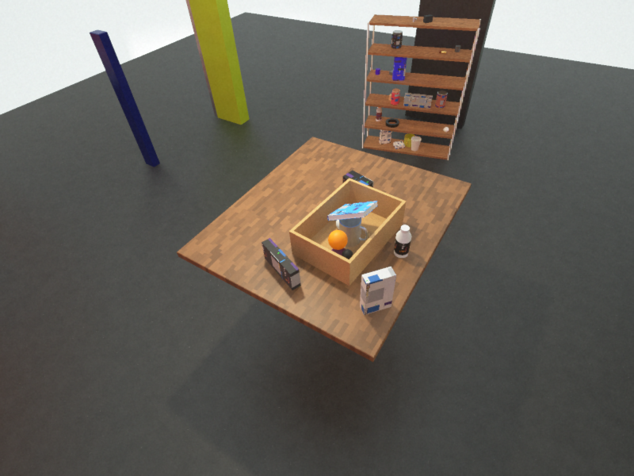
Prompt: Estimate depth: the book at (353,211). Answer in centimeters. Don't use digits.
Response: one hundred thirty-one centimetres

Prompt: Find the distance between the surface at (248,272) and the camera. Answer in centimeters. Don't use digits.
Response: one hundred thirty-seven centimetres

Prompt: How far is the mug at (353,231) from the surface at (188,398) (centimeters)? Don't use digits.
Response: one hundred eighteen centimetres

